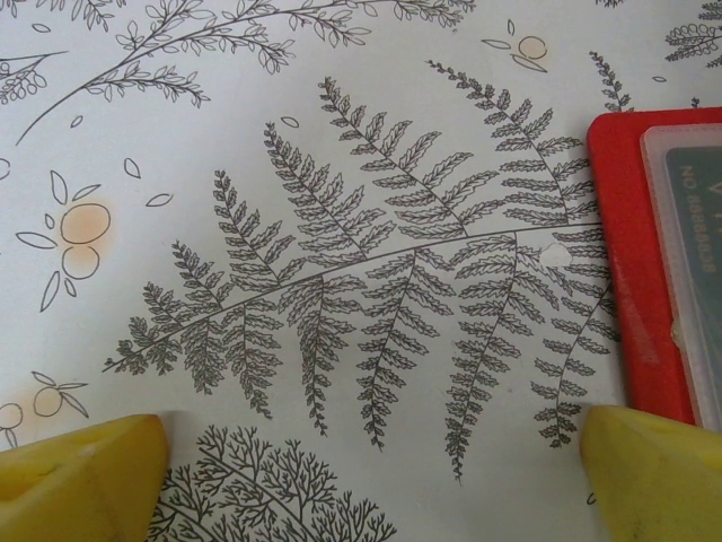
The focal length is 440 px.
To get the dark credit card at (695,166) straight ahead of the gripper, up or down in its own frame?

To aim directly at the dark credit card at (695,166), the end effector must shift, in its own frame, up.

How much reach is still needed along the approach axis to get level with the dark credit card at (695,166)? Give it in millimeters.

In the pointing direction, the distance still to close between the jaws and the dark credit card at (695,166) is 32 mm.

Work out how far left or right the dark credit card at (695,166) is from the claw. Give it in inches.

Compared with the fingertips, the dark credit card at (695,166) sits off to the side by 2.9 in to the right.

